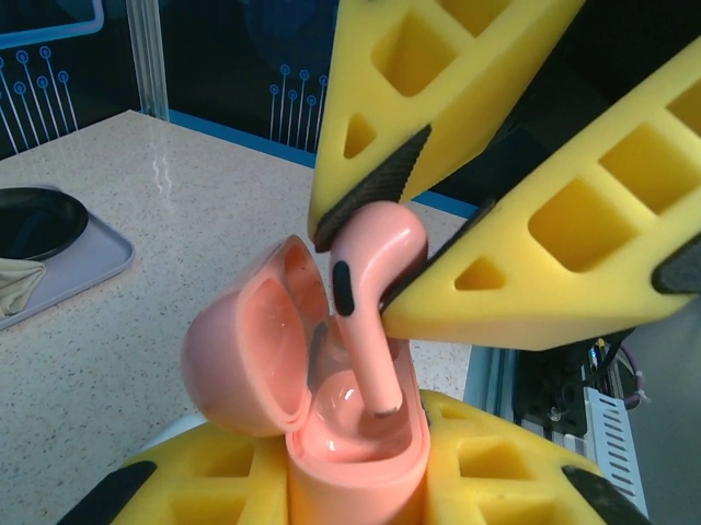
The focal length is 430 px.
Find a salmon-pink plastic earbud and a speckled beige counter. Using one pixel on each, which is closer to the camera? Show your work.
Salmon-pink plastic earbud: pixel (370, 328), depth ≈ 6.1 cm
Speckled beige counter: pixel (186, 208), depth ≈ 59.6 cm
Comparison: 6.1 < 59.6
Answer: salmon-pink plastic earbud
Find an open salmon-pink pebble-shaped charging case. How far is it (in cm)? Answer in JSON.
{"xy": [362, 465], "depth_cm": 5.7}
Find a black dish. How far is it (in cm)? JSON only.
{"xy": [38, 219], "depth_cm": 50.6}
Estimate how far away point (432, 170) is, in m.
0.082
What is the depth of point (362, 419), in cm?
6.7
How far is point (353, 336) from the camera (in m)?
0.061
